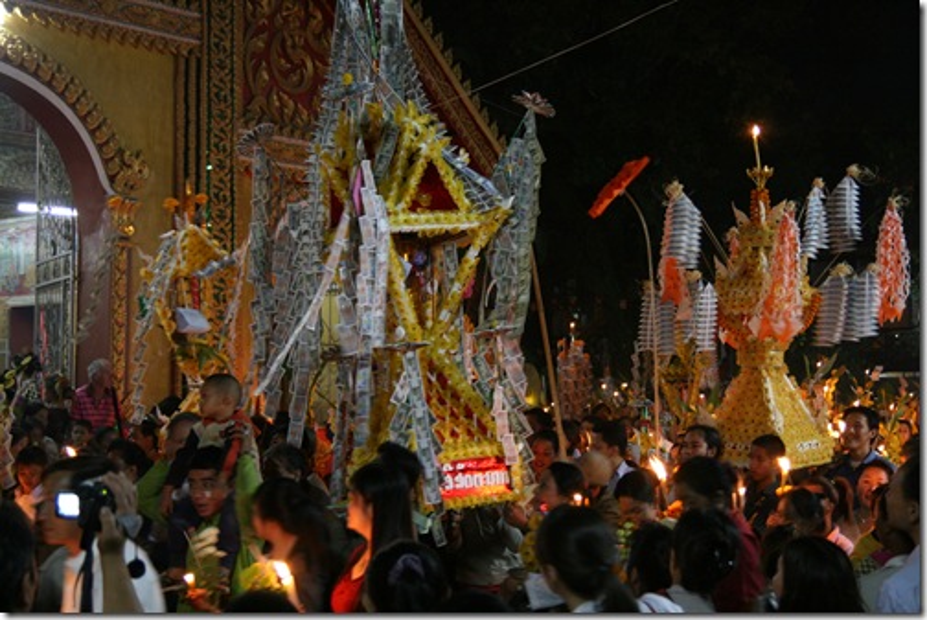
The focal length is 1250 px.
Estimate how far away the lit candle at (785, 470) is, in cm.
716.4
